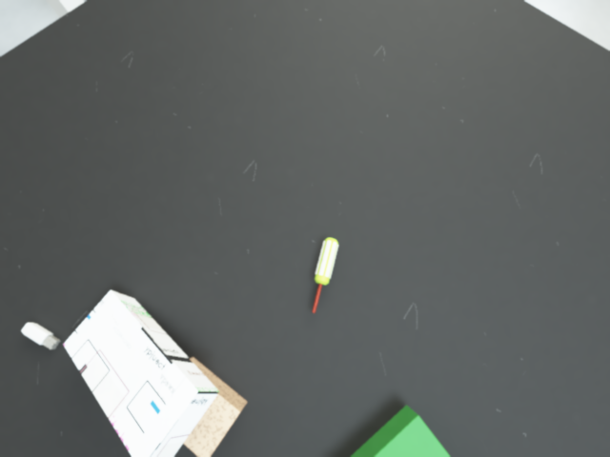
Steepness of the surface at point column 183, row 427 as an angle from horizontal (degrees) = 69
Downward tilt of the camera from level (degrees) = 74
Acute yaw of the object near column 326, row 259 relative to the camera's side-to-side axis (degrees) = 75
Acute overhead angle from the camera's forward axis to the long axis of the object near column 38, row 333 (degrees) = 62
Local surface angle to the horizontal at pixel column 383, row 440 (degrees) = 89
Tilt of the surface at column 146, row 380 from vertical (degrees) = 69
